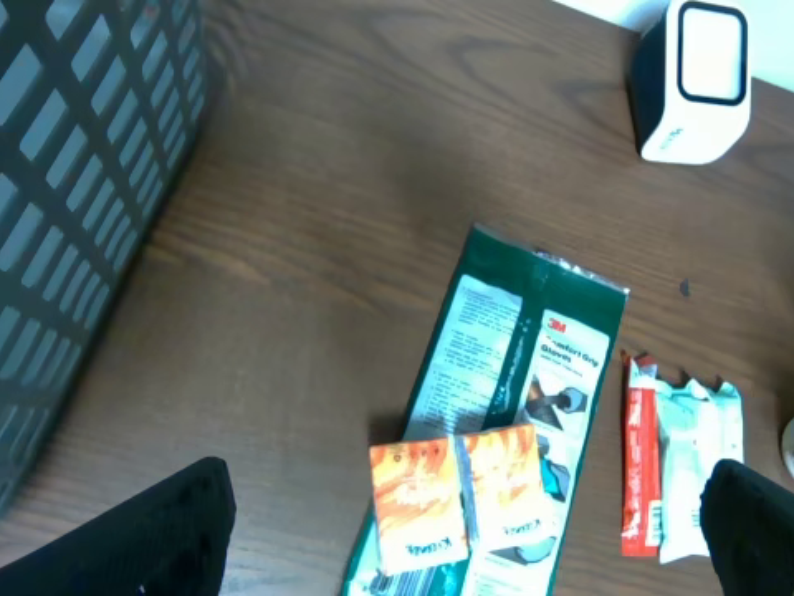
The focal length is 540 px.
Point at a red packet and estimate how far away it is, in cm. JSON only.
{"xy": [642, 514], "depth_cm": 39.6}
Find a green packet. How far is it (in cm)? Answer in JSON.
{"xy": [513, 370], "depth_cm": 40.2}
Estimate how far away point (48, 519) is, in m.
0.31
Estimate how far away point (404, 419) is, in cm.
38.0
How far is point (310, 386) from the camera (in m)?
0.37
